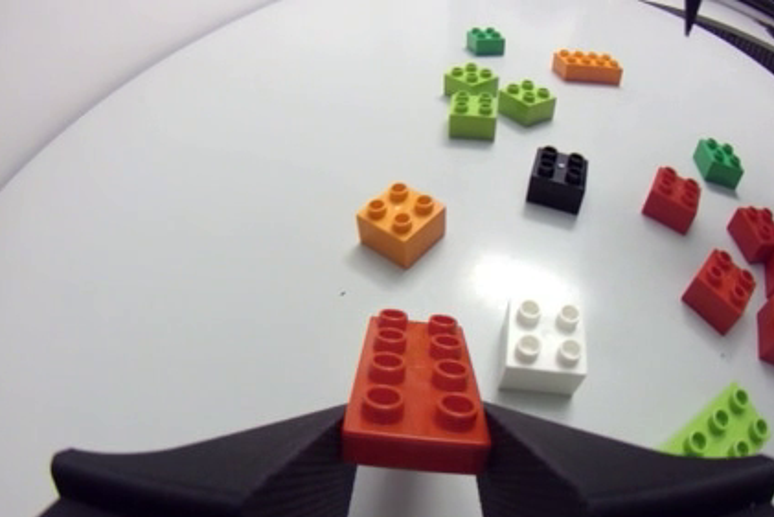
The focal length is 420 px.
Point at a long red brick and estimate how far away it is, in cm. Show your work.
Position in the image: (418, 383)
Edge pixels: (351, 384), (478, 398)
Size in pixels = √((478 - 351)² + (398 - 384)²) = 128 px
True size ≈ 3.1 cm
Distance = focal length × true size / size in pixels = 420 × 3.1 / 128 = 10.2 cm
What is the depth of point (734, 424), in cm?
12.2
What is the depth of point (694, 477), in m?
0.039
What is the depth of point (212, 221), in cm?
22.7
